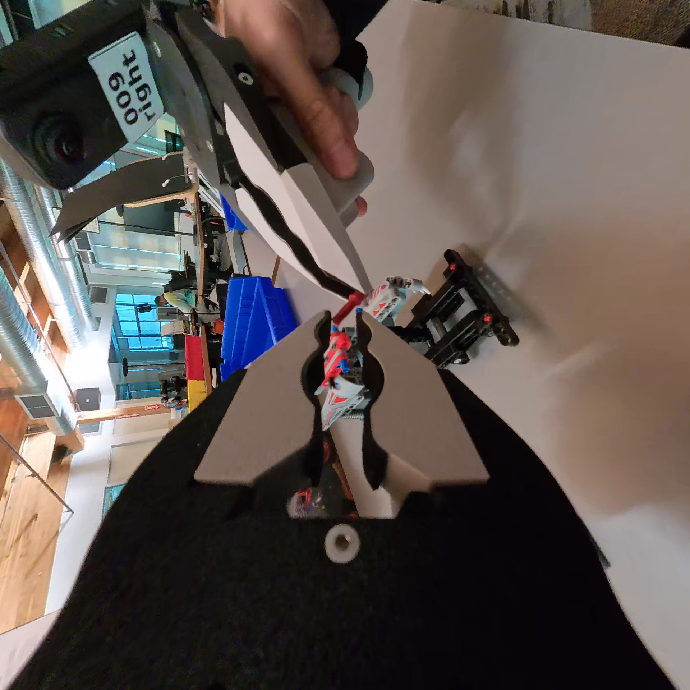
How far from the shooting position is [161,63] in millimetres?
144

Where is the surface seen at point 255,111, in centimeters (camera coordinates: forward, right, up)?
(11.7, -3.6, 9.5)

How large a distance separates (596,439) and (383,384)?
0.142 m

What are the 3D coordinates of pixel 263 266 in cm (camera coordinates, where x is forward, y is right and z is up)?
(73.8, -20.8, 19.9)

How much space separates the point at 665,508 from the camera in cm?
13.2

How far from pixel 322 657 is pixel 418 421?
5.0cm

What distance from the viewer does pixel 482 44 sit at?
0.202 metres

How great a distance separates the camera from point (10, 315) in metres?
3.385

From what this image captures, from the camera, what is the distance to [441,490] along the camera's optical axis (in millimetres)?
63

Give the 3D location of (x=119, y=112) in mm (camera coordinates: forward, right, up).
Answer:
(150, -117, 121)

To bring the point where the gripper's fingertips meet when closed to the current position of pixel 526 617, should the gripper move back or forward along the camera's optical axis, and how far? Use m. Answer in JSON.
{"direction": "back", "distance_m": 0.111}

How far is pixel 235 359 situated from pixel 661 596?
74.1 centimetres

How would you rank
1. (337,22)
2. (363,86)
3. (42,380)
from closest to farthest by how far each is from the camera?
(337,22), (363,86), (42,380)

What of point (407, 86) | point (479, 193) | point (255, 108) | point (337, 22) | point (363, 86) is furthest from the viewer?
point (407, 86)

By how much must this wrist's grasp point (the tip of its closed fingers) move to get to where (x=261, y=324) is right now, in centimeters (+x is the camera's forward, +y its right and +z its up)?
(51.5, -19.4, 3.3)

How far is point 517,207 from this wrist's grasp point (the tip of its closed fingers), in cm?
13.7

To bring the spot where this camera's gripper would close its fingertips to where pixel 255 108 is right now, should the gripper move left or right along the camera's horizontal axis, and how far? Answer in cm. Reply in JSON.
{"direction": "left", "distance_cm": 3.6}

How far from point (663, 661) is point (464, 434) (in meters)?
0.181

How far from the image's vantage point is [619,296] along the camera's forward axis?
144mm

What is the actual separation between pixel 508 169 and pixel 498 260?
0.058m

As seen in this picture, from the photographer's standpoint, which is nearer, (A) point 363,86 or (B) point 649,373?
(B) point 649,373

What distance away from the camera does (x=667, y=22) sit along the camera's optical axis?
0.611m

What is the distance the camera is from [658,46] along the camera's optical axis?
0.424ft

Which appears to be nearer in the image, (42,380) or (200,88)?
(200,88)

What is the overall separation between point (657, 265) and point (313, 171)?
0.161 m

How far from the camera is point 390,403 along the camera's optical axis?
83 millimetres

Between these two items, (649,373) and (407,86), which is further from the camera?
(407,86)
